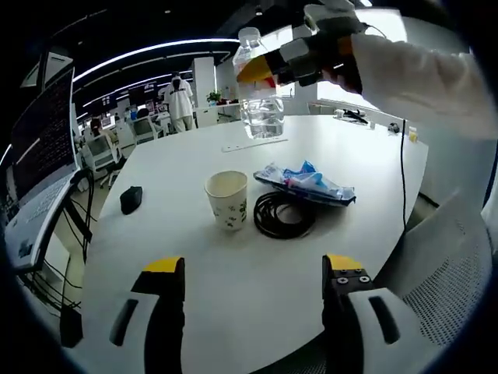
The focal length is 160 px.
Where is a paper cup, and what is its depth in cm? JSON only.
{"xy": [227, 198], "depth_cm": 22.1}
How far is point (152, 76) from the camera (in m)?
4.083
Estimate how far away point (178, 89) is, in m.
2.133
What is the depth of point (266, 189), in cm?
36.9
